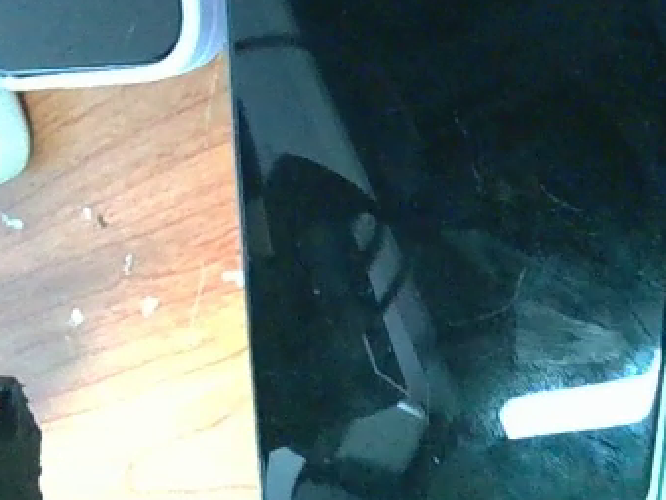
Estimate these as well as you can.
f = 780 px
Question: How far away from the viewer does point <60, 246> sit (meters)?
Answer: 0.200 meters

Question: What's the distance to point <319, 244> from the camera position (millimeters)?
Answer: 124 millimeters

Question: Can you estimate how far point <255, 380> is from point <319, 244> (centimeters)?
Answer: 3.3 centimeters

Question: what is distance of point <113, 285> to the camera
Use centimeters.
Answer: 19.3 centimeters

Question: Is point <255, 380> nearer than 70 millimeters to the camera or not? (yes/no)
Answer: no

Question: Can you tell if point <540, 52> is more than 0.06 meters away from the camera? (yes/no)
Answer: yes

